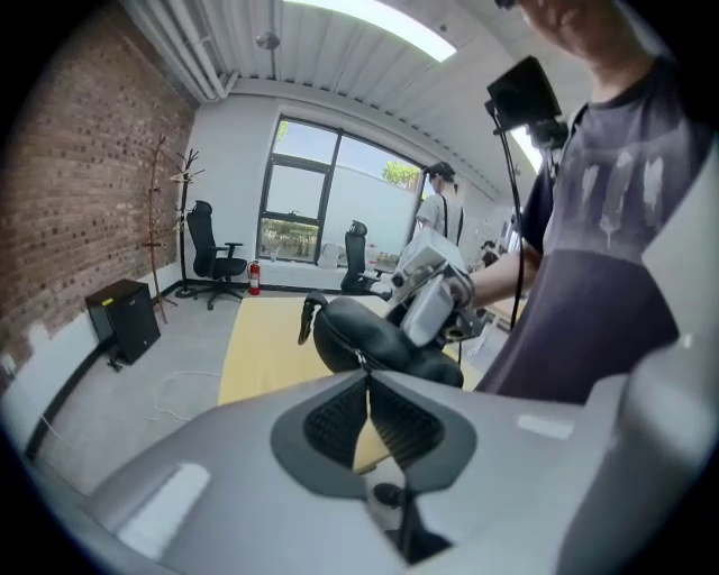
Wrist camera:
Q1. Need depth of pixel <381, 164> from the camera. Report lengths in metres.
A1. approximately 2.405 m

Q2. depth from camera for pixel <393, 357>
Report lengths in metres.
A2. approximately 0.115 m

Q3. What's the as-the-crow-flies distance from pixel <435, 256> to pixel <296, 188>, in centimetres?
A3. approximately 257.6 cm

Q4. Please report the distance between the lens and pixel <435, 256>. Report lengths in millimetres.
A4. approximately 189 mm

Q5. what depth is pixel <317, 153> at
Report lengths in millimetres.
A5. approximately 2002 mm

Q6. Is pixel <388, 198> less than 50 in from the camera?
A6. no

